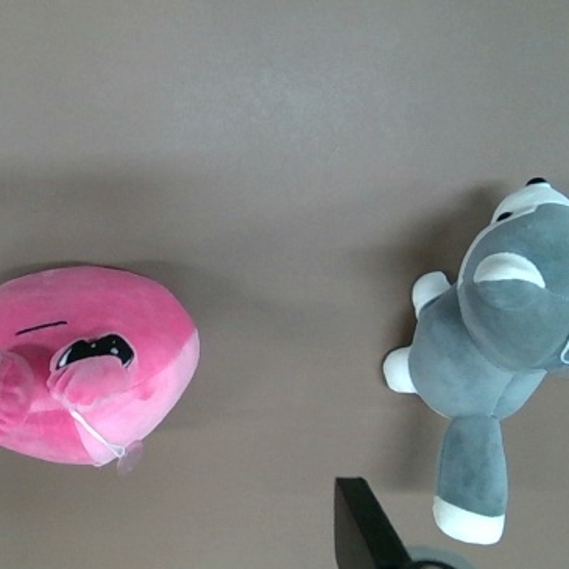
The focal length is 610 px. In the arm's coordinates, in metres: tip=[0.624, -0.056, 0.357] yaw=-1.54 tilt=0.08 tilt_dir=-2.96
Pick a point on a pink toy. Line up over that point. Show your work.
Pink toy: at (70, 360)
Going straight down, the gripper lands at: (174, 259)
Offset right in the image ≈ -0.058 m
Offset up in the image ≈ -0.027 m
Image right, in the arm's axes = (cos(yaw), sin(yaw)) = (cos(-1.54), sin(-1.54)) = (0.031, -1.000)
Image up, in the arm's axes = (-sin(yaw), cos(yaw)) = (1.000, 0.031)
Move = offset right · image right + offset up · image up = -0.058 · (0.031, -1.000) + (-0.027) · (1.000, 0.031) = (-0.029, 0.057) m
New position = tip + move = (0.624, -0.056) + (-0.029, 0.057) = (0.595, 0.001) m
Length of the move = √((-0.029)² + 0.057²) = 0.064 m
Already lined up (within 0.02 m)? 0.064 ≥ 0.02, so no
